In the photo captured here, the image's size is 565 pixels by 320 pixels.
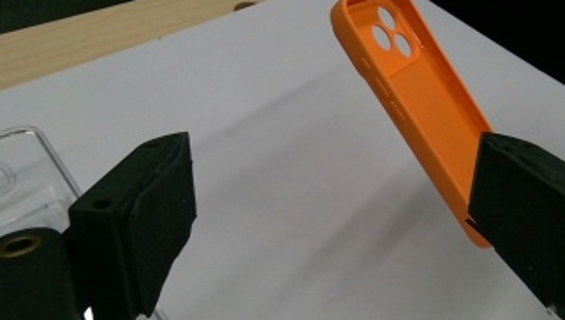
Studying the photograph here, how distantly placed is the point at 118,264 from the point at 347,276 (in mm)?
227

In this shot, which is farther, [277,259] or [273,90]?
[273,90]

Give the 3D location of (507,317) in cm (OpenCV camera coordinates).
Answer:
(16.9, 11.8, 27.5)

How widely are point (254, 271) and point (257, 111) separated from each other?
15.5cm

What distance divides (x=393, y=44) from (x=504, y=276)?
0.698ft

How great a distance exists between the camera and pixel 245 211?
29.2 cm

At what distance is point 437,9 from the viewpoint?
56.2cm

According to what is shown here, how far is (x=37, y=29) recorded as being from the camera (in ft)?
1.31

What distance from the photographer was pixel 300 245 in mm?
282

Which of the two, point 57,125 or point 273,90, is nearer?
point 57,125

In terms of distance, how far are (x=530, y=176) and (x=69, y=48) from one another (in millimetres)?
427

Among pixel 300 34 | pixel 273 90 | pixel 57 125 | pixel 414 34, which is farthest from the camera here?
pixel 300 34

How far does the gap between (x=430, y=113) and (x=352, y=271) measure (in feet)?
0.42

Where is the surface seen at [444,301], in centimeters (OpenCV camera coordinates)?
(12.0, 10.5, 27.5)

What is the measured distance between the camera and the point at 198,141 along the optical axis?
32.5 centimetres

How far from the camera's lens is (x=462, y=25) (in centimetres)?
54.6

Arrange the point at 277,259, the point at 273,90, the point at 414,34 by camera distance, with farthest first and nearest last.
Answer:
the point at 273,90 > the point at 277,259 > the point at 414,34

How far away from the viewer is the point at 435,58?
238 millimetres

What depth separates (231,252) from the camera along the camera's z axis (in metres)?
0.27

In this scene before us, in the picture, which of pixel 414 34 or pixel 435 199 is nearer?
pixel 414 34

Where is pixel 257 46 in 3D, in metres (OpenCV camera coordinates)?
(-0.026, -0.125, 0.419)

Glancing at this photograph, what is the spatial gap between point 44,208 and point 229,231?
0.405 ft

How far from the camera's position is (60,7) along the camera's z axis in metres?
1.39
